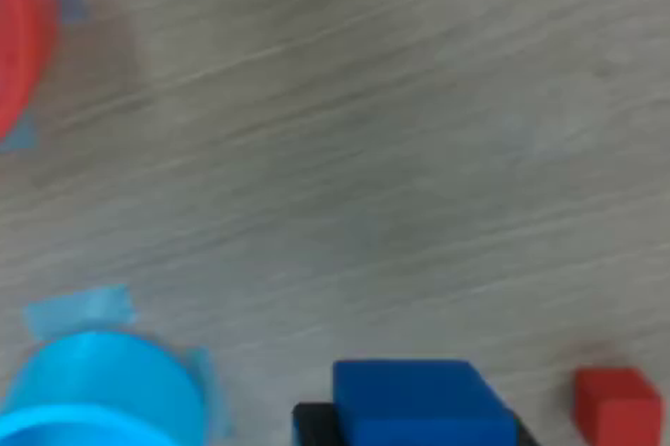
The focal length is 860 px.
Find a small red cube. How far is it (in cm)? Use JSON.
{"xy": [618, 410], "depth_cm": 33.7}
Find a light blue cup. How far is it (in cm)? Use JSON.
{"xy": [100, 419], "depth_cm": 28.5}
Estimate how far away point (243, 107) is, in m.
0.332
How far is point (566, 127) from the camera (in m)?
0.332
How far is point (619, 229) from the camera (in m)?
0.343
